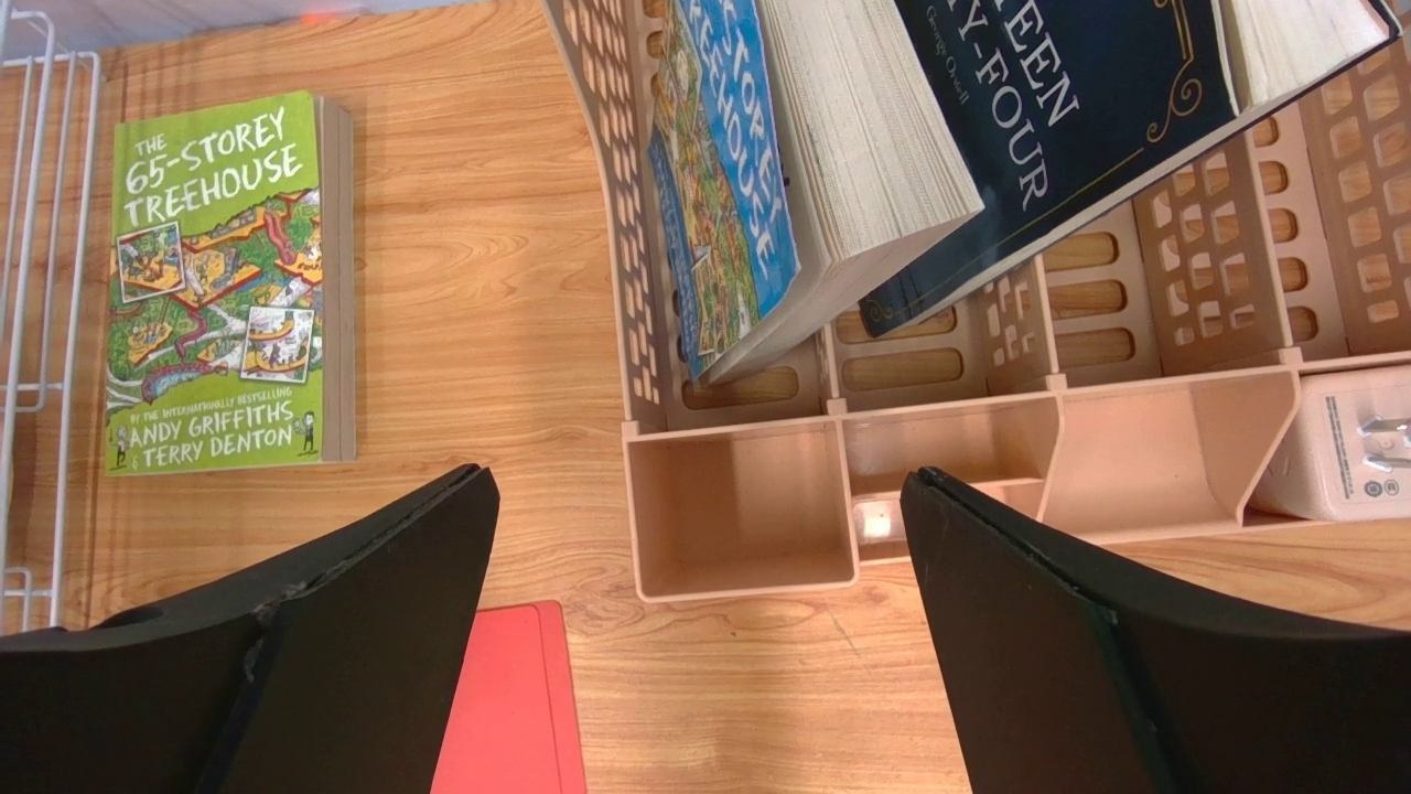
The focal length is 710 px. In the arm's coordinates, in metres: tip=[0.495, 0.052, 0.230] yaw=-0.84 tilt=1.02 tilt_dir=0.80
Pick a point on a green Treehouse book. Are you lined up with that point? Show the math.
Green Treehouse book: at (215, 282)
Going straight down, the gripper lands at: (744, 485)
Gap right in the picture ≈ -0.279 m
Gap up in the picture ≈ 0.108 m
Picture right, in the arm's axes = (cos(yaw), sin(yaw)) = (cos(-0.84), sin(-0.84)) = (0.667, -0.745)
Picture up, in the arm's axes = (-sin(yaw), cos(yaw)) = (0.745, 0.667)
Move = gap right × picture right + gap up × picture up = -0.279 × (0.667, -0.745) + 0.108 × (0.745, 0.667) = (-0.106, 0.280) m
Target = tip + move = (0.495, 0.052) + (-0.106, 0.280) = (0.389, 0.332) m
Length of the move = √((-0.106)² + 0.280²) = 0.299 m
Lined up (within 0.02 m)? 0.299 ≥ 0.02, so no
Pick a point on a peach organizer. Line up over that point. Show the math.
Peach organizer: at (961, 447)
Going straight down, the gripper lands at: (744, 485)
Gap right in the picture ≈ 0.103 m
Gap up in the picture ≈ 0.016 m
Picture right, in the arm's axes = (cos(yaw), sin(yaw)) = (cos(-0.84), sin(-0.84)) = (0.667, -0.745)
Picture up, in the arm's axes = (-sin(yaw), cos(yaw)) = (0.745, 0.667)
Move = gap right × picture right + gap up × picture up = 0.103 × (0.667, -0.745) + 0.016 × (0.745, 0.667) = (0.081, -0.066) m
Target = tip + move = (0.495, 0.052) + (0.081, -0.066) = (0.576, -0.014) m
Length of the move = √(0.081² + (-0.066)²) = 0.104 m
Lined up before the move (within 0.02 m)? 0.104 ≥ 0.02, so no
